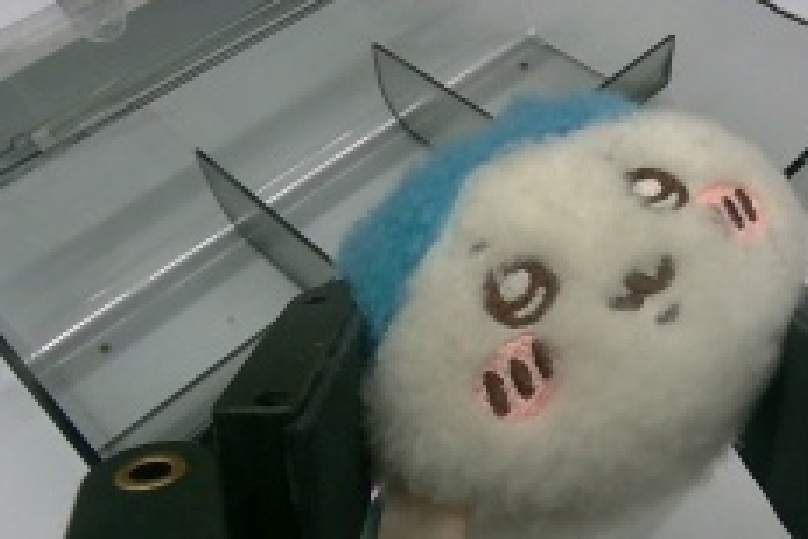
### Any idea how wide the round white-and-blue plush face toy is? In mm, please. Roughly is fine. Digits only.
49

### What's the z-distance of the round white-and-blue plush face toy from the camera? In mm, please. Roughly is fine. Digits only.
76

